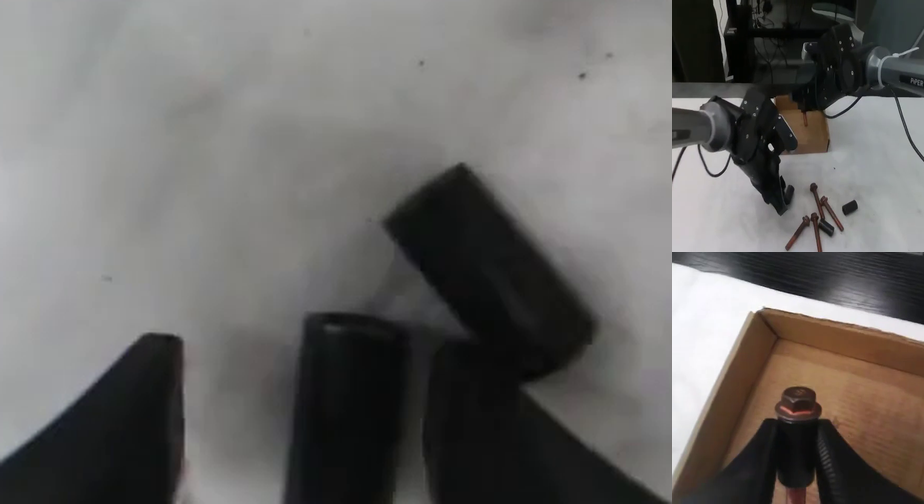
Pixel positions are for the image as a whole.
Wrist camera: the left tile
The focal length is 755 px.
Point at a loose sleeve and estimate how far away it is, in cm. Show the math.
Position in the image: (341, 445)
Endpoints: (292, 427), (400, 439)
Apparent span = √((400 − 292)² + (439 − 427)²) = 109 px
Physical span ≈ 1.7 cm
Distance = focal length × physical span ÷ apparent span = 755 × 1.7 ÷ 109 = 11.8 cm
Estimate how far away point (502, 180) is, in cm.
13.2
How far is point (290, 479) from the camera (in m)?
0.118
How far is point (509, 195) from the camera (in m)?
0.131
